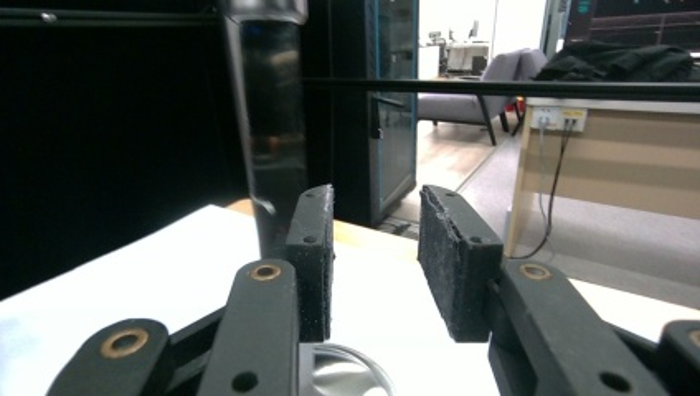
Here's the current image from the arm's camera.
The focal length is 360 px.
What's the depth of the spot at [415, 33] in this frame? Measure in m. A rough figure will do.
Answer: In this image, the depth of the spot at [415, 33] is roughly 2.01 m.
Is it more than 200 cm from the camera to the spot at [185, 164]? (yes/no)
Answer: No.
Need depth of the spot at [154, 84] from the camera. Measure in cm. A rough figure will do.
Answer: Looking through the camera, the spot at [154, 84] is about 120 cm away.
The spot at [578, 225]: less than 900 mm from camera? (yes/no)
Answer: No.
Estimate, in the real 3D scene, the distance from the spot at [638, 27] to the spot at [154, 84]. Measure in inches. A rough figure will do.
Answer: The vector from the spot at [638, 27] to the spot at [154, 84] has a length of 69 in.
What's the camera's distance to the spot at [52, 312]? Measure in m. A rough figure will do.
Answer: The distance from the camera to the spot at [52, 312] is 0.41 m.
